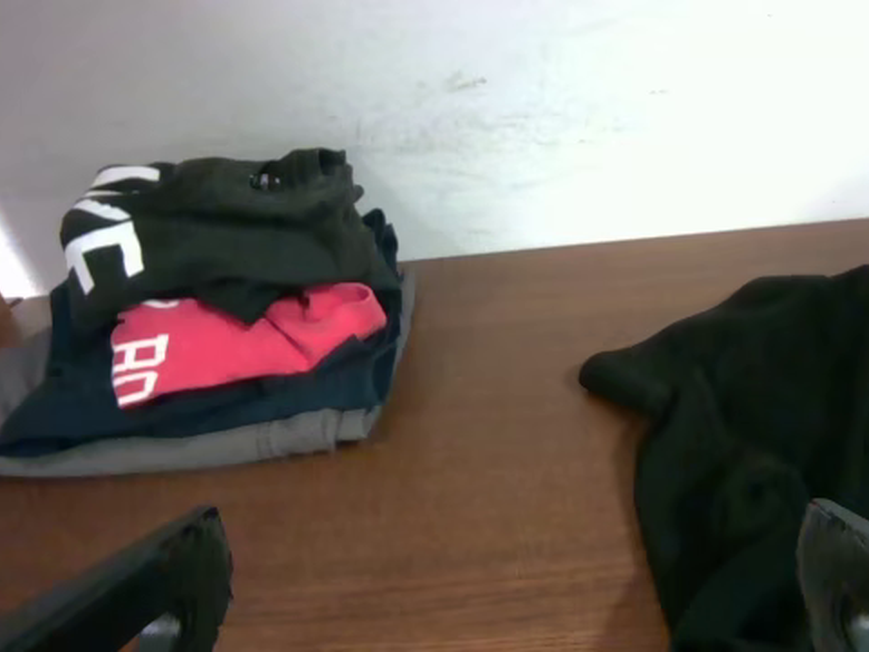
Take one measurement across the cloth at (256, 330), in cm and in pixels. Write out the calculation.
Physical span ≈ 15.9 cm
Edges: (115, 358), (379, 306)
Apparent span = √((379 − 115)² + (358 − 306)²) = 269 px
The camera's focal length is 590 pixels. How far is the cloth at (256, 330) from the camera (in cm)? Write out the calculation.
Distance = focal length × physical span / apparent span = 590 × 15.9 / 269 = 34.9 cm
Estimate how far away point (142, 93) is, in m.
0.54
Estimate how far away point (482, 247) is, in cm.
62.2
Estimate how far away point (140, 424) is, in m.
0.36
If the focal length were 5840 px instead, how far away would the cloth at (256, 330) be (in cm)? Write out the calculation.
Distance = focal length × physical span / apparent span = 5840 × 15.9 / 269 = 345.2 cm
